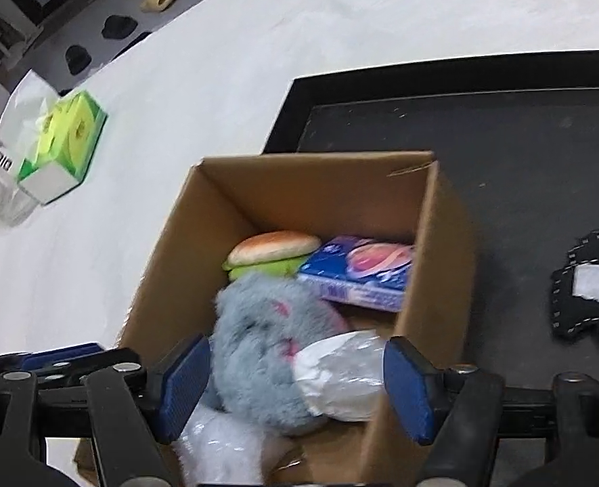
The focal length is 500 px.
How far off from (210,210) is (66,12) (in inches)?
120.80

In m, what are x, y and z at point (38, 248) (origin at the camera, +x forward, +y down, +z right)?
(0.571, 0.008, -0.326)

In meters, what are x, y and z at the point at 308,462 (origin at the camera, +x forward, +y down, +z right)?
(0.265, 0.123, 0.005)

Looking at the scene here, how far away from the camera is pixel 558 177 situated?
0.973ft

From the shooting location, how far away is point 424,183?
246 millimetres

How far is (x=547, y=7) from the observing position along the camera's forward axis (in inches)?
14.91

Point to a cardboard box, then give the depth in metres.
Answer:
(172, 265), 0.290 metres

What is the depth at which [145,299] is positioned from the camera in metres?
0.273

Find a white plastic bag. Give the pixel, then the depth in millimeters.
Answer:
[341,373], 203 millimeters

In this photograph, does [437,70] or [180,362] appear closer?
[180,362]

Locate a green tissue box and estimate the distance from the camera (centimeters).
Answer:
(64, 145), 57.8 centimeters

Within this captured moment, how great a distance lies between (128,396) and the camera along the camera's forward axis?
84 millimetres

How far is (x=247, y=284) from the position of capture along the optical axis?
27.7 centimetres

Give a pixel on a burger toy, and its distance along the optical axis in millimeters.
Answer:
(273,250), 307 millimeters

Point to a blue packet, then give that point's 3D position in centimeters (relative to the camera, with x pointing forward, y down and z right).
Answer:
(359,274), at (27.0, 1.7, 3.2)

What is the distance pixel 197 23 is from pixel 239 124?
0.900ft

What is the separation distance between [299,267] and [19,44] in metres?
3.322

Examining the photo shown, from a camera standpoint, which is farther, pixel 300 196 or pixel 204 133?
pixel 204 133

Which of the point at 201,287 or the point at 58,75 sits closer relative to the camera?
the point at 201,287

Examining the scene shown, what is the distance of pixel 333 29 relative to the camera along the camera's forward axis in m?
0.506

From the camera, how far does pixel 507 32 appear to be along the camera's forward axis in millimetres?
388

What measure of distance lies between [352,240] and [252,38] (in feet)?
1.212

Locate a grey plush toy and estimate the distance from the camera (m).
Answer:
(260,345), 0.257 m
